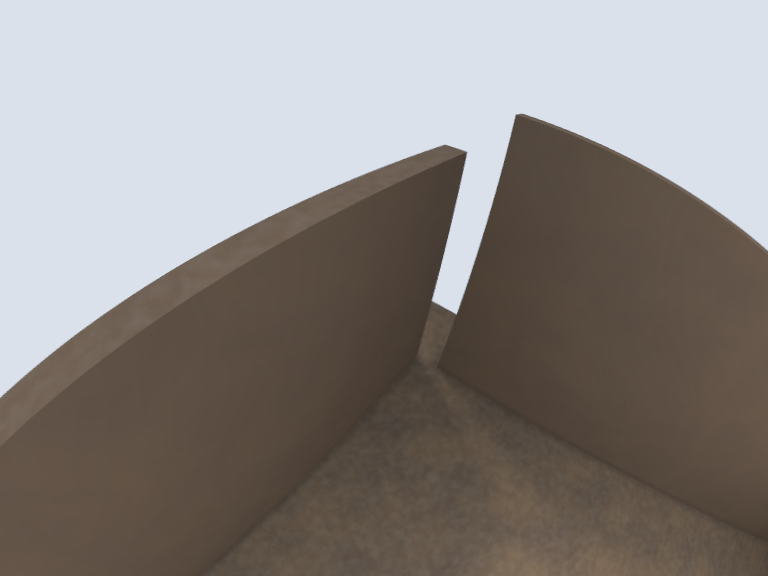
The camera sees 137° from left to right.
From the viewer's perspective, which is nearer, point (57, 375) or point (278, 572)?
point (57, 375)

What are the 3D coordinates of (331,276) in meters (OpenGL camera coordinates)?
(-0.130, 0.029, -0.789)

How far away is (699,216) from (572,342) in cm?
78.1

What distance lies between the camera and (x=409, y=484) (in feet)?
4.58

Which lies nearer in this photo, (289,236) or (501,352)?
(289,236)

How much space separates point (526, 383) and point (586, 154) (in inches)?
46.62

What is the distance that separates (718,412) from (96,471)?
2206 mm

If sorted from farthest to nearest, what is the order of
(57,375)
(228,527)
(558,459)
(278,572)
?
1. (558,459)
2. (278,572)
3. (228,527)
4. (57,375)

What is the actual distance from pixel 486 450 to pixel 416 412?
0.46 metres

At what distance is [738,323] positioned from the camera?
0.68 metres

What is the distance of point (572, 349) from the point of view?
1.27m

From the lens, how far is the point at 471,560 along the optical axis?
1093mm

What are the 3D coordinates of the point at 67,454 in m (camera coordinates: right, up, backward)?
(-0.548, -0.288, -0.304)

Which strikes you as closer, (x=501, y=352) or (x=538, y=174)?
(x=538, y=174)

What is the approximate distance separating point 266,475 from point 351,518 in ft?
1.77

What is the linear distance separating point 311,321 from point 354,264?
0.19 metres

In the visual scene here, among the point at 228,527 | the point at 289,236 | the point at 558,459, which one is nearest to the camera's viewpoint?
the point at 289,236

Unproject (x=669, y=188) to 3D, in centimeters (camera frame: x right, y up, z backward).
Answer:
(93.5, 32.6, -72.0)

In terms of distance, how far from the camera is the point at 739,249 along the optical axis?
0.60 m

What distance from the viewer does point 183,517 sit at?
0.66m

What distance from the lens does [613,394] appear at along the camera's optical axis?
1.22m

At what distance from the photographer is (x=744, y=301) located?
2.103ft

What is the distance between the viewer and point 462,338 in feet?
5.52
